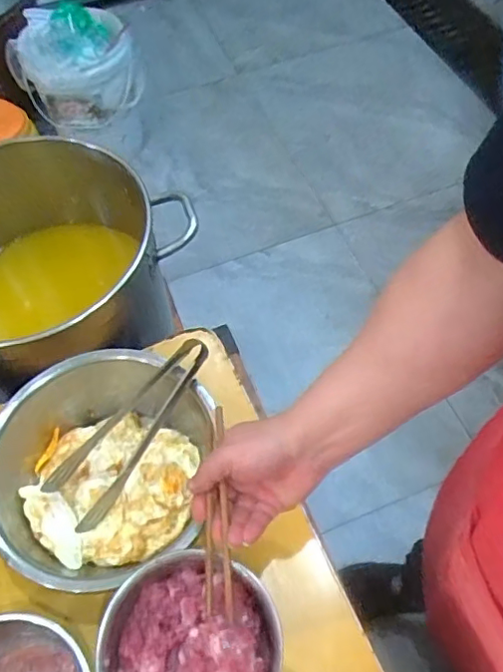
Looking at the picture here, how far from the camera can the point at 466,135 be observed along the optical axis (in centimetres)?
193.1

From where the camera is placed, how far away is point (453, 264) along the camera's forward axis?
437mm

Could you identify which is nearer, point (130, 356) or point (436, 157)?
point (130, 356)

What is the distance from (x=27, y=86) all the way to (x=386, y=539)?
1547mm

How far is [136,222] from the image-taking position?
94.8cm

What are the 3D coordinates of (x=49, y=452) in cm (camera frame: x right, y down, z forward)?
(-23.6, 13.6, 66.7)

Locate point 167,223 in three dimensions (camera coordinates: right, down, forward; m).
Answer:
(-0.128, -0.172, 0.885)

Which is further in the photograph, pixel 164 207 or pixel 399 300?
pixel 164 207

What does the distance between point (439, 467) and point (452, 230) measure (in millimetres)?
997

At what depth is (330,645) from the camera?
1.938ft

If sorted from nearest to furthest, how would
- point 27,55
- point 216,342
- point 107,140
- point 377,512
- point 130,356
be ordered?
point 130,356 < point 216,342 < point 377,512 < point 27,55 < point 107,140

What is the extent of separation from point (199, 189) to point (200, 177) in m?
0.047

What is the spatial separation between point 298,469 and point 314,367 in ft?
3.545

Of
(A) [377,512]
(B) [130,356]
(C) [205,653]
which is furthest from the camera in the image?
(A) [377,512]

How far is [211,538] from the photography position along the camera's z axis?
517 mm

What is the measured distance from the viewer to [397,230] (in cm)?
172.3

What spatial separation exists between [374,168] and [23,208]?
127.7 cm

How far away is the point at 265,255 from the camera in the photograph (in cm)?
168.4

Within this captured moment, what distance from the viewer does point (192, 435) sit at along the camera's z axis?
69.4 centimetres

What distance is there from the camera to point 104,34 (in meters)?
1.618

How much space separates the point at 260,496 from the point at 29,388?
0.287 m

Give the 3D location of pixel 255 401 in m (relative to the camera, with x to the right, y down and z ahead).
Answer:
(0.005, 0.084, 0.737)
